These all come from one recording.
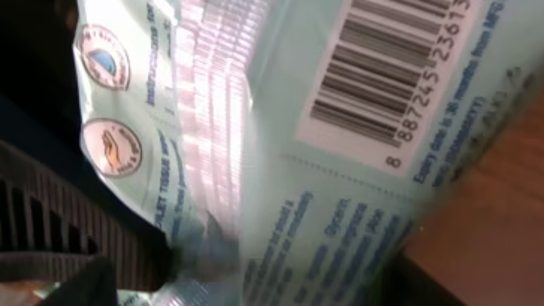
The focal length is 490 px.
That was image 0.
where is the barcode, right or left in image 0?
right
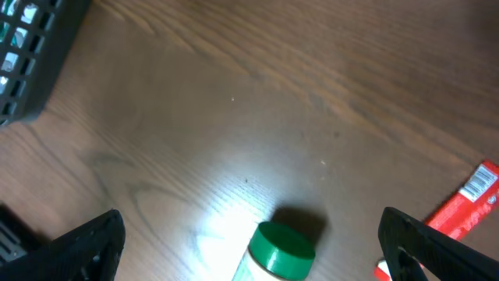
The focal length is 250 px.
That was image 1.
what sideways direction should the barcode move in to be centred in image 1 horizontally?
left
